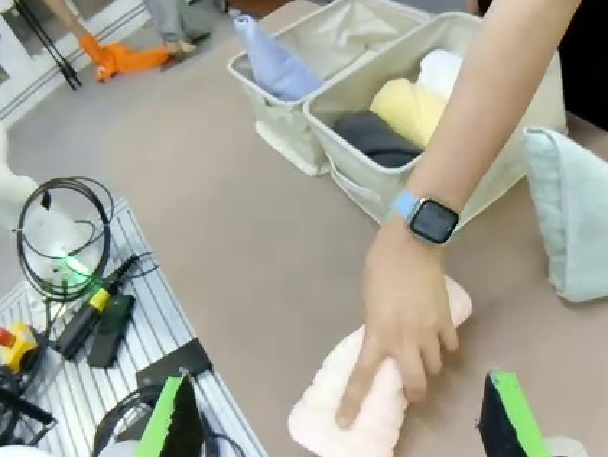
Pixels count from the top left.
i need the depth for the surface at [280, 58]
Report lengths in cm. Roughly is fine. 78
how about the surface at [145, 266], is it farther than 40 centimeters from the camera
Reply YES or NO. YES
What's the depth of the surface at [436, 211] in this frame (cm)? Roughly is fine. 45
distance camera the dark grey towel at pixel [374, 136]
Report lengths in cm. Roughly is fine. 66
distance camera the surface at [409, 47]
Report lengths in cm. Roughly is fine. 71
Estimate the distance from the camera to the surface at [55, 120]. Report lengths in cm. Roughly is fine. 364
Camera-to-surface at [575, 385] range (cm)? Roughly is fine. 45
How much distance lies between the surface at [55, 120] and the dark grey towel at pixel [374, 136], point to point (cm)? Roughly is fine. 366
